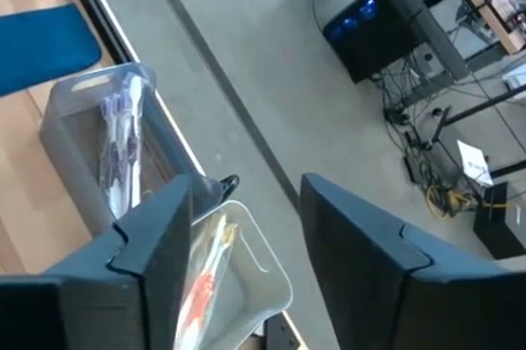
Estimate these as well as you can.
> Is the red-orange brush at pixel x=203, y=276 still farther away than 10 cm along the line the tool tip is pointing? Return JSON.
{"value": true}
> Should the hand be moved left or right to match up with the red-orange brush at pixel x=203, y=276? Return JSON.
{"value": "left"}
